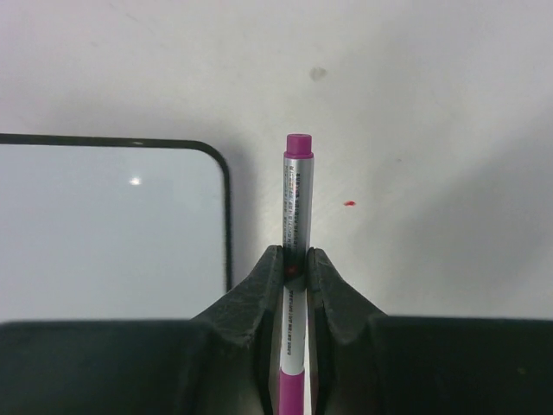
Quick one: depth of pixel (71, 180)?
9.1 inches or so.

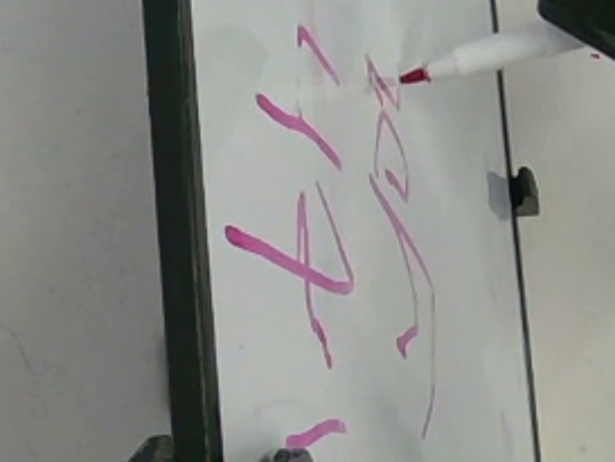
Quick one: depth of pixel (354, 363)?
7.6 inches or so.

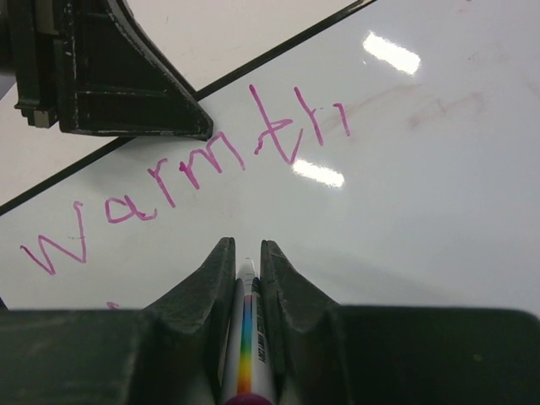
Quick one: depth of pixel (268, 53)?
9.2 inches or so.

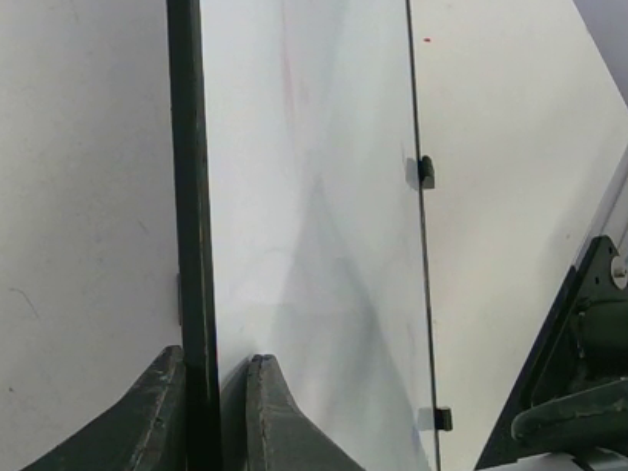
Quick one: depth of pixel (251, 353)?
5.9 inches or so.

